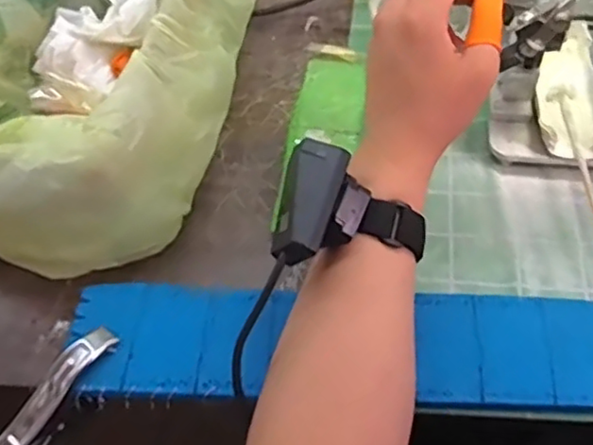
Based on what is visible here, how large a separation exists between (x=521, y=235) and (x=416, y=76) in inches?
6.49

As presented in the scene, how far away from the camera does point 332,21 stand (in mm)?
608

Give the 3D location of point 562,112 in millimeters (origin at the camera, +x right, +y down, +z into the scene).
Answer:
(217, -89, 492)

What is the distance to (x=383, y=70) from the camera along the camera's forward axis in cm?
38.3

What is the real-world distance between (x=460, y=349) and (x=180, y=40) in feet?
0.98

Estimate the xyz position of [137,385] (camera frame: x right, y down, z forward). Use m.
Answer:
(-0.093, 0.095, 0.415)

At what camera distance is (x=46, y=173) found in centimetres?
40.8

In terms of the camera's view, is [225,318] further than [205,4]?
No

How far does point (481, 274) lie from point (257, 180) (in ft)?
0.61

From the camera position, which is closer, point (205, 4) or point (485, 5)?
point (485, 5)

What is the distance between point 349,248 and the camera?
0.37 m

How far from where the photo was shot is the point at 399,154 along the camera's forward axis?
0.39 metres

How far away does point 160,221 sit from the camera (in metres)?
0.47

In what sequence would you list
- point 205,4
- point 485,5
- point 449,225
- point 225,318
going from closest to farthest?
point 485,5 → point 225,318 → point 449,225 → point 205,4

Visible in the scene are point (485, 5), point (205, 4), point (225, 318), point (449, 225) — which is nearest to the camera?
point (485, 5)

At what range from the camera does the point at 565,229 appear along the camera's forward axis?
0.47 metres

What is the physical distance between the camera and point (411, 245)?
381mm

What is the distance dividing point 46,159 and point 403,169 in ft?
0.72

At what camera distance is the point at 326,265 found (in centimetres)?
37.1

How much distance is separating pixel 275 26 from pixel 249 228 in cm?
22.5

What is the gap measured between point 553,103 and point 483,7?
147 mm

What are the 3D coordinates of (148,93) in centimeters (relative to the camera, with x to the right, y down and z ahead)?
(-9.9, -9.0, 43.9)
